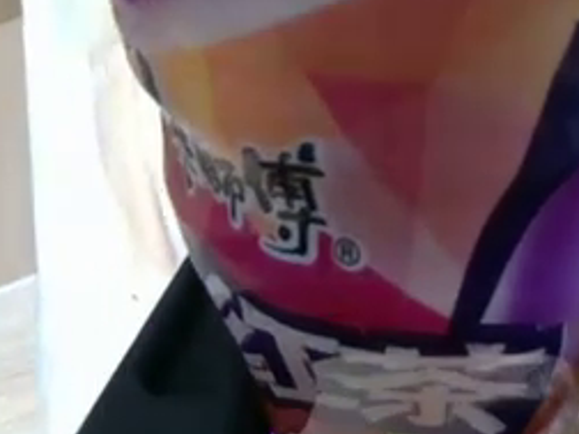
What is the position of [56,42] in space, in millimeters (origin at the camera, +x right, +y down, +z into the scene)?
(-129, -99, 445)

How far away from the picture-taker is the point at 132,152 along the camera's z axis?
48.7 centimetres

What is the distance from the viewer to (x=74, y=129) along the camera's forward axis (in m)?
0.43

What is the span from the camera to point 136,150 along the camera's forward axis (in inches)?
19.56

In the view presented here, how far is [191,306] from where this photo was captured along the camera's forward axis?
95 mm

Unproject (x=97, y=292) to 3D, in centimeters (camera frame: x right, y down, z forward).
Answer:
(-9.3, 3.7, 39.2)

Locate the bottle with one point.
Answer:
(449, 244)

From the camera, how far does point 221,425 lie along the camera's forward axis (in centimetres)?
7.9

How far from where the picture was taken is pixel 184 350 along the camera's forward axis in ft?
0.30

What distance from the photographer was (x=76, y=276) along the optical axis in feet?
1.25

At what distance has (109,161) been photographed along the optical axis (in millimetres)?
456
